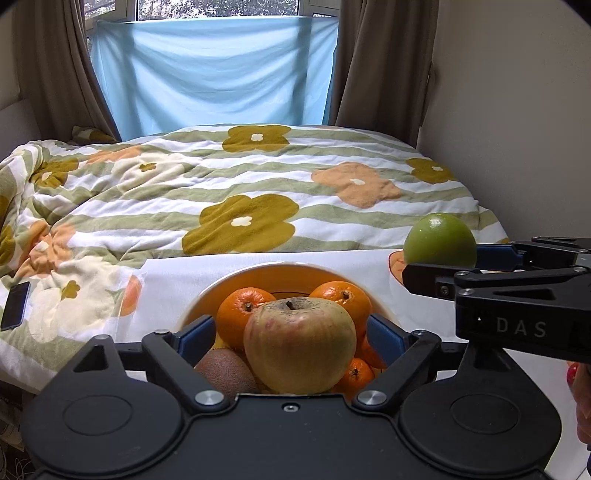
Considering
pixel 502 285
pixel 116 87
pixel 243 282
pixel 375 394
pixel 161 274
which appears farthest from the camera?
pixel 116 87

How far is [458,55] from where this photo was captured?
2.837 feet

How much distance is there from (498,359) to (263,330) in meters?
0.105

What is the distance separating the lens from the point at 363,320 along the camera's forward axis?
219mm

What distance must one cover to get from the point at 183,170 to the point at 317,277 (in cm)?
76.5

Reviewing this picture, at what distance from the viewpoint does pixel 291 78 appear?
1260mm

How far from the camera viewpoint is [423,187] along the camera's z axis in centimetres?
87.5

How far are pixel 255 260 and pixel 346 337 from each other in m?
0.216

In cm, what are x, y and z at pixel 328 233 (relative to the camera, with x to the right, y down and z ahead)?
(8.6, -5.3, 64.0)

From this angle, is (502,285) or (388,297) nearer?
(502,285)

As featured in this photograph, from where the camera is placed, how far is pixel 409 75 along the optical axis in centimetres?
114.4

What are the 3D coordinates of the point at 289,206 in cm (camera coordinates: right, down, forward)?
(-0.5, -12.9, 70.9)

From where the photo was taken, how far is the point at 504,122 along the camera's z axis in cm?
75.8

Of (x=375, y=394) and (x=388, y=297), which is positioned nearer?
(x=375, y=394)

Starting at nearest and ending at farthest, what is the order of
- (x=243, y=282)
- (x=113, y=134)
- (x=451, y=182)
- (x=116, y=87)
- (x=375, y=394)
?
(x=375, y=394) < (x=243, y=282) < (x=451, y=182) < (x=116, y=87) < (x=113, y=134)

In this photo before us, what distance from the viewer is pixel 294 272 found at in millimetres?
273

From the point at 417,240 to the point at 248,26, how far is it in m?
1.454

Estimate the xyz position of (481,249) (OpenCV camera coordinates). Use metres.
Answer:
(0.132, -0.005, 0.159)

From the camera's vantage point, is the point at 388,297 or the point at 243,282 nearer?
the point at 243,282

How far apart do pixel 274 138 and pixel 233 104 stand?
49.5cm

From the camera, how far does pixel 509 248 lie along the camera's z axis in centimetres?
14.0

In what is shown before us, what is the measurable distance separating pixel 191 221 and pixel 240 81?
0.989 metres

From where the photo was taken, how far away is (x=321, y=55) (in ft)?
3.905
